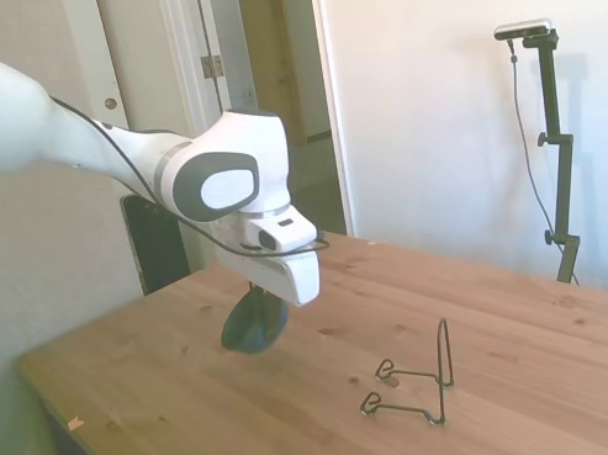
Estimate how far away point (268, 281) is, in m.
0.678
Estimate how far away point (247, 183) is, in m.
0.591
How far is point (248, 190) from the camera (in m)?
0.595
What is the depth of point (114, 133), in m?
0.593
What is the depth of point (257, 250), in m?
0.665
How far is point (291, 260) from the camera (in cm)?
62.2
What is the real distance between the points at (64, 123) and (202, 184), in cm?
16.0
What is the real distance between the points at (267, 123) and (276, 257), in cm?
17.4
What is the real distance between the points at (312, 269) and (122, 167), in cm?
27.3
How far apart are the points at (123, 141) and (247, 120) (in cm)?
15.5
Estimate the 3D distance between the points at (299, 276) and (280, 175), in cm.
13.4
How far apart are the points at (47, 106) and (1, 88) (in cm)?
4.6
